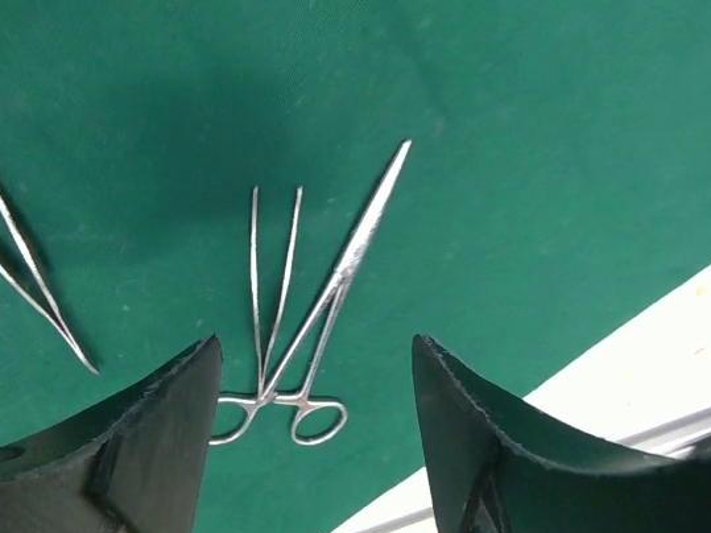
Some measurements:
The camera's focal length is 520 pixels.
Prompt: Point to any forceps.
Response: (323, 331)

